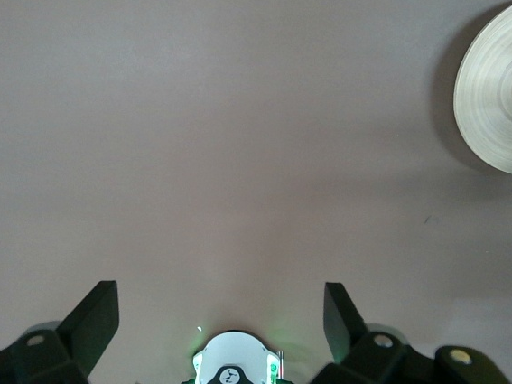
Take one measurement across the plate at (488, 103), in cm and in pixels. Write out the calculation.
True span: about 23.6 cm
Edge pixels: (491, 21), (491, 164)
Span in pixels = 164 - 21 = 143 px
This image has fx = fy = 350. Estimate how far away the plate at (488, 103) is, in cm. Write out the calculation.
Depth = focal length * true span / span in pixels = 350 * 23.6 / 143 = 57.8 cm
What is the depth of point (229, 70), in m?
0.621
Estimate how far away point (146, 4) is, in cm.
60.3
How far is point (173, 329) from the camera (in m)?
0.756
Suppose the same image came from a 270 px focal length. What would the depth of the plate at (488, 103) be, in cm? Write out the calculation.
Depth = focal length * true span / span in pixels = 270 * 23.6 / 143 = 44.6 cm
